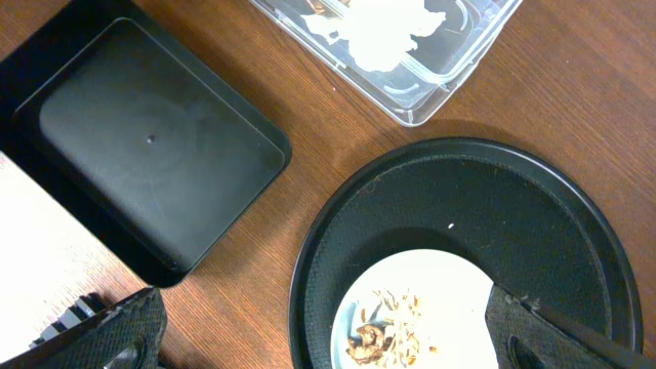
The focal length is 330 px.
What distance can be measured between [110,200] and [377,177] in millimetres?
279

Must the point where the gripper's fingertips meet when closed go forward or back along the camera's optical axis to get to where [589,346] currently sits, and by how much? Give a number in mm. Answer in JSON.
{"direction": "back", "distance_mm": 35}

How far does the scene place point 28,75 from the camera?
0.33 metres

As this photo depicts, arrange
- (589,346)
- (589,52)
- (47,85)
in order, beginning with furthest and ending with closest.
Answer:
(589,52), (47,85), (589,346)

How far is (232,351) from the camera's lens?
33.1cm

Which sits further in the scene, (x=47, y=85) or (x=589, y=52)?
(x=589, y=52)

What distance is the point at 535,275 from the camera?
36.1 cm

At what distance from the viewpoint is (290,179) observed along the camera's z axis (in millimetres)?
358

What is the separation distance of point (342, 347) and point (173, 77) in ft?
1.09

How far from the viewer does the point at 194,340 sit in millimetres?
330

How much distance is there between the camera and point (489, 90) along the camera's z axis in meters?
0.39

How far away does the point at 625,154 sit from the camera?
391mm

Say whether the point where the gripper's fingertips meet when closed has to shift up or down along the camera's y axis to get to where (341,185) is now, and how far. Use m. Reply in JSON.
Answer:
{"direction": "up", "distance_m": 0.034}

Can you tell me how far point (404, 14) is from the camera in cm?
34.1

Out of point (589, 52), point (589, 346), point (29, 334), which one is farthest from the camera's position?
point (589, 52)

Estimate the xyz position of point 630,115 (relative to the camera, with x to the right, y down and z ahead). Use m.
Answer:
(0.366, -0.085, 0.399)

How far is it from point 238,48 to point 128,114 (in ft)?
0.45

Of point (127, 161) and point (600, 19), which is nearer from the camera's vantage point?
point (127, 161)

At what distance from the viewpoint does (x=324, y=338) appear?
1.106ft

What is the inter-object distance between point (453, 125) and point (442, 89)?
0.04 metres

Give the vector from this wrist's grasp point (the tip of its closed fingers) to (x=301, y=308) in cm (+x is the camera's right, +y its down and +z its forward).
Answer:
(-2.6, 9.1, 24.2)

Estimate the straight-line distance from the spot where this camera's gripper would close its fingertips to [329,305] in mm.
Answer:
262

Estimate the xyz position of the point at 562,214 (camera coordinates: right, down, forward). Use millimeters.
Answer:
(262, 33, 370)

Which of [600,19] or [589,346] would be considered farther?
[600,19]

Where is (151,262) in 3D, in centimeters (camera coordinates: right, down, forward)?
(-17.7, 7.7, 32.9)

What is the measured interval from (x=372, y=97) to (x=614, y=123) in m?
0.30

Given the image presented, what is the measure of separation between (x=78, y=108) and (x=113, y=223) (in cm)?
13.1
